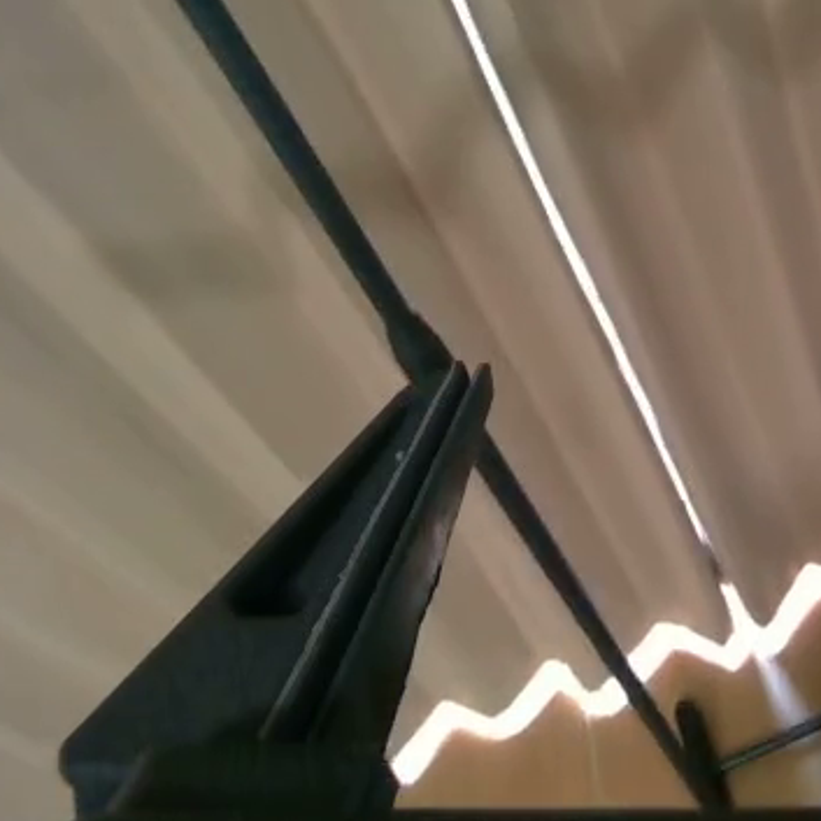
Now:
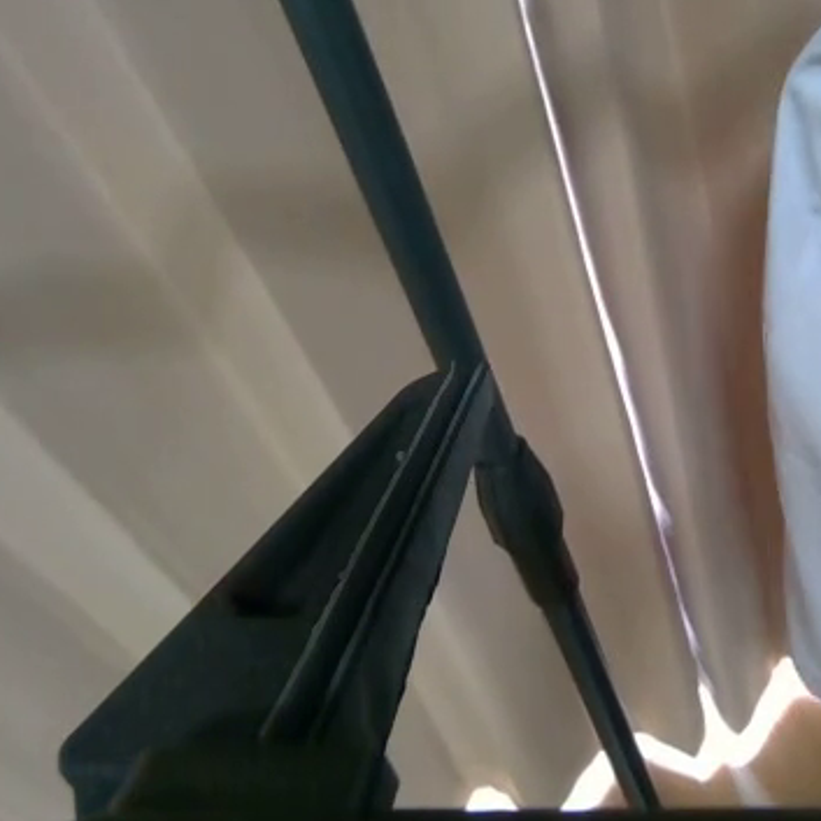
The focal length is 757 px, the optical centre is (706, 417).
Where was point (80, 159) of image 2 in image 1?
[182, 145]
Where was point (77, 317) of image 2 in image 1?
[193, 253]
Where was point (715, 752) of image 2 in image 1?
[742, 644]
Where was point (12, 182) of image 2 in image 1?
[146, 164]
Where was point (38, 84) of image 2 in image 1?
[153, 99]
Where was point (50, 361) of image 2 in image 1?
[180, 284]
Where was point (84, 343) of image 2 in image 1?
[199, 271]
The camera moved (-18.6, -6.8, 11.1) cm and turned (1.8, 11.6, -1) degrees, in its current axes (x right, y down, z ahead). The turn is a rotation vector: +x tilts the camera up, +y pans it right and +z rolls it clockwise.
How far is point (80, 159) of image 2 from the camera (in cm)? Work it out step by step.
Match in image 1: (182, 145)
Lens distortion: too large to triangulate
Depth by eye ~ 35.0 cm
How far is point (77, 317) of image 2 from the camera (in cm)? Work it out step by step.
Match in image 1: (193, 253)
Lens distortion: too large to triangulate
Depth by eye ~ 39.1 cm
